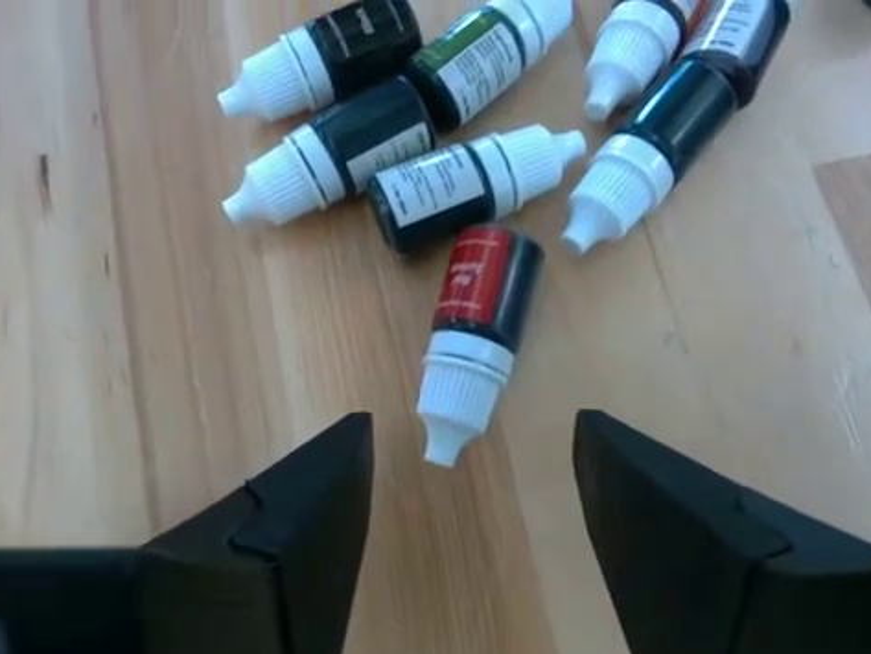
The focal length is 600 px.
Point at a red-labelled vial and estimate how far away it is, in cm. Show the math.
Position in the image: (496, 264)
Edges: (438, 465), (506, 229)
Size in pixels = sqrt((506 - 438)^2 + (465 - 229)^2) = 246 px
Real size ≈ 4.9 cm
Depth = focal length * real size / size in pixels = 600 * 4.9 / 246 = 12.0 cm
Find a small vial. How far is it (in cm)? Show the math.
Position in the image: (466, 185)
Edges: (376, 220), (585, 141)
Size in pixels = sqrt((585 - 376)^2 + (220 - 141)^2) = 223 px
Real size ≈ 5.0 cm
Depth = focal length * real size / size in pixels = 600 * 5.0 / 223 = 13.5 cm
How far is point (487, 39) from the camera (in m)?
0.130
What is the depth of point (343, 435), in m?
0.094
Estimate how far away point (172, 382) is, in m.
0.132
